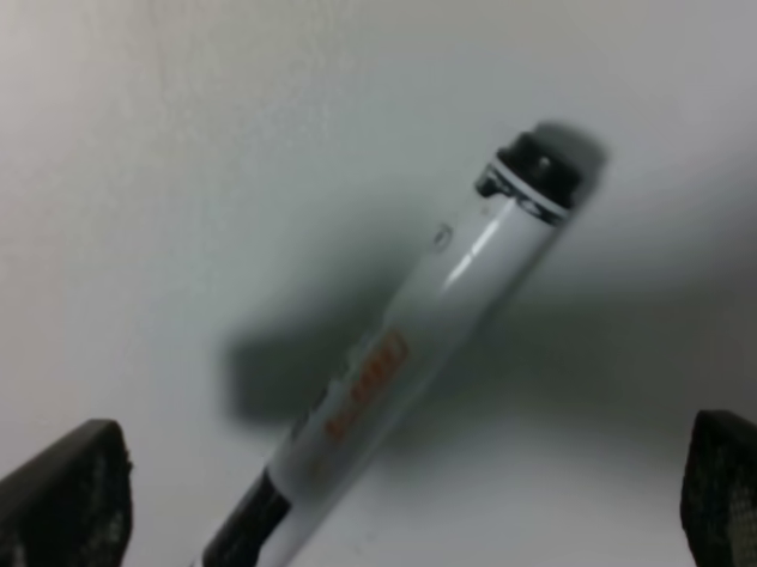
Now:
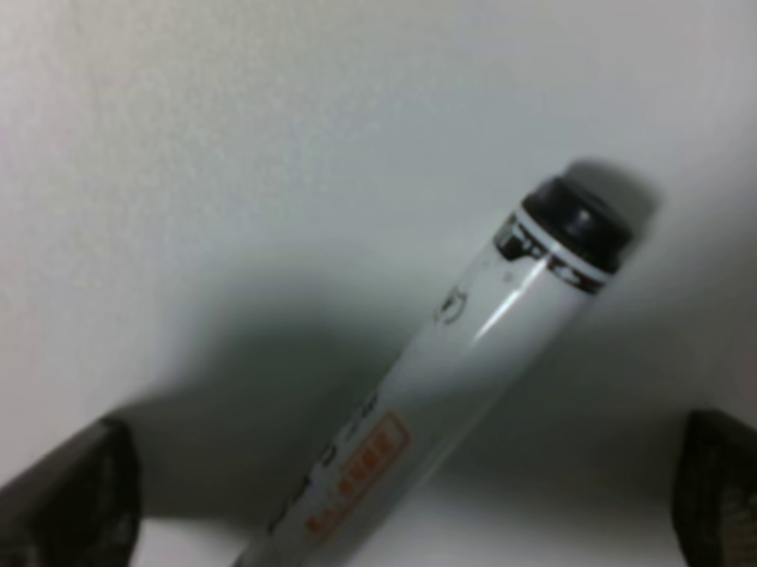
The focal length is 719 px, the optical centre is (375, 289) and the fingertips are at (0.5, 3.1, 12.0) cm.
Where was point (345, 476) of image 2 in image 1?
[356, 384]
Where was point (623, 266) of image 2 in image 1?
[578, 206]
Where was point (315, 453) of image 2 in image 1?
[331, 370]
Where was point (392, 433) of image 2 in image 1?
[394, 346]
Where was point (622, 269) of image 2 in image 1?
[577, 209]
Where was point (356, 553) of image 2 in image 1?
[364, 451]
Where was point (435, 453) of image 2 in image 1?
[429, 365]
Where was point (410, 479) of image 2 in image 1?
[409, 387]
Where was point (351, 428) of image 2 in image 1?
[361, 346]
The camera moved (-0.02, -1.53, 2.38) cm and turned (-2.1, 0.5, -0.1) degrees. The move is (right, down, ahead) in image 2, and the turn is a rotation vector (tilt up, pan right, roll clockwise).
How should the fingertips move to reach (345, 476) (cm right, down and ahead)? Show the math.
Match in image 1: (356, 384)
Lens distortion: small
Corrected for the turn = (356, 384) rotated by (2.1, -0.5, 0.1) degrees = (350, 357)
Parallax in y = 357 - 476 = -119 px
Pixels from centre = 357 - 289 = 68 px
Depth = (focal length × move down - pixels from centre × move ahead) / parallax = (719 × (-1.53) - 68 × 2.38) / (-119) = (-1100.07 - 161.84) / (-119) = -1261.91 / (-119) = 10.6 cm
Right of the camera = (x - centre x) × depth / focal length = (345 - 375) × 10.6 / 719 = -0.4 cm
Down from the camera = (y - centre y) × depth / focal length = (476 - 289) × 10.6 / 719 = 2.8 cm
From the fingertips = (right, down, depth) - fingertips = (-0.4, 2.8, 10.6) - (0.5, 3.1, 12.0) = (-0.9, -0.3, -1.4) cm
Would closing now pinch that exact spot? yes
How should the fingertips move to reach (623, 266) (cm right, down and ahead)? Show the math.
Match in image 1: (578, 206)
Lens distortion: small
Corrected for the turn = (578, 206) rotated by (2.1, -0.5, 0.1) degrees = (572, 180)
Parallax in y = 180 - 266 = -86 px
Pixels from centre = 180 - 289 = -109 px
Depth = (focal length × move down - pixels from centre × move ahead) / parallax = (719 × (-1.53) - (-109) × 2.38) / (-86) = (-1100.07 - (-259.42)) / (-86) = -840.65 / (-86) = 9.8 cm
Right of the camera = (x - centre x) × depth / focal length = (623 - 375) × 9.8 / 719 = 3.4 cm
Down from the camera = (y - centre y) × depth / focal length = (266 - 289) × 9.8 / 719 = -0.3 cm
From the fingertips = (right, down, depth) - fingertips = (3.4, -0.3, 9.8) - (0.5, 3.1, 12.0) = (2.9, -3.4, -2.2) cm
Would closing now pinch that exact spot? no
